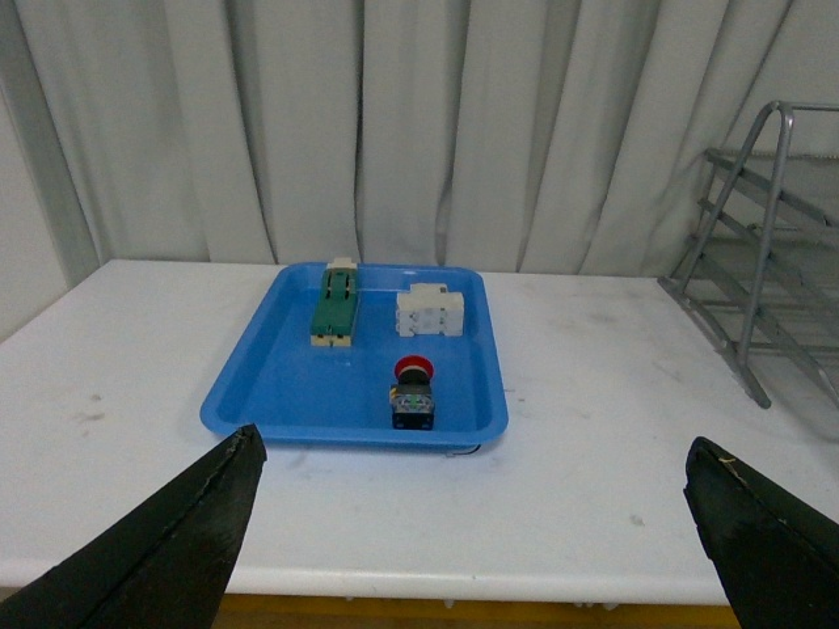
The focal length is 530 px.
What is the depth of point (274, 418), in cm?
47.9
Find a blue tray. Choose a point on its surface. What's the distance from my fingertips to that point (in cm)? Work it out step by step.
Where the fingertips would meet: pixel (465, 432), depth ≈ 10.2 cm
Blue tray: pixel (262, 380), depth ≈ 52.6 cm
Forward = object depth − fingertip depth = 52.6 − 10.2 = 42.4 cm
Right of the fingertips ≈ -16.6 cm
Down from the fingertips ≈ 3.7 cm
Distance = √(forward² + right² + down²) = √(42.4² + (-16.6)² + 3.7²) = 45.7 cm
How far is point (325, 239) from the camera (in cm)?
70.5
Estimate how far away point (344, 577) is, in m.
0.353
